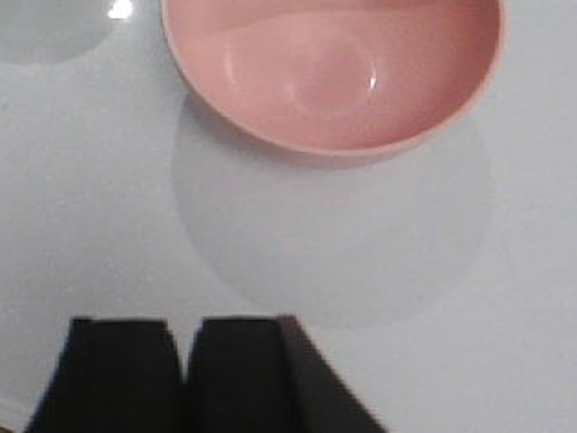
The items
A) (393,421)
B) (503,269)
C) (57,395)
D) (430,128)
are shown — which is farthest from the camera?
(503,269)

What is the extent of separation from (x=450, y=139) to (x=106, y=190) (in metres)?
0.151

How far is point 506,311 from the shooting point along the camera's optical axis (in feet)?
1.250

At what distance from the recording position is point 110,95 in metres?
0.391

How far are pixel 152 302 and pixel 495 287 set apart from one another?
5.48 inches

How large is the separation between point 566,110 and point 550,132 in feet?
0.046

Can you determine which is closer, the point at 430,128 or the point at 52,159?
the point at 430,128

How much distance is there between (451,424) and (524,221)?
0.091m

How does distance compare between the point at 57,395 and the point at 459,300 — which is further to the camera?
the point at 459,300

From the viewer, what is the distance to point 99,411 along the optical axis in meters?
0.091

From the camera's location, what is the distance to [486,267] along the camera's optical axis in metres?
0.386

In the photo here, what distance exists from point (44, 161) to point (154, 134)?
49mm

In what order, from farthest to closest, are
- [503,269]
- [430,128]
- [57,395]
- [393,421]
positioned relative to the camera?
[503,269] > [393,421] > [430,128] > [57,395]

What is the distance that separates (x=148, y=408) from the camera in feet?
0.303

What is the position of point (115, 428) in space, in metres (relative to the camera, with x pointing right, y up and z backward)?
(-0.017, -0.021, -0.089)

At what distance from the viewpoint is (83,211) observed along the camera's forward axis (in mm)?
371

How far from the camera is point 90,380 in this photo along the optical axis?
0.316ft

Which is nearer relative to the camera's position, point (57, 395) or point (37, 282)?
point (57, 395)

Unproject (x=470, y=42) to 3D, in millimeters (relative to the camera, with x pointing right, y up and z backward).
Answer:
(72, 70, -368)

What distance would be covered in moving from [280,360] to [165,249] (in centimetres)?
27.1

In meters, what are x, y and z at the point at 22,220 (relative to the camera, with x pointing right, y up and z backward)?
(-0.110, -0.002, -0.366)

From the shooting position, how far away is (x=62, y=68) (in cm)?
39.2

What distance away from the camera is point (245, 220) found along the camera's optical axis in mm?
380
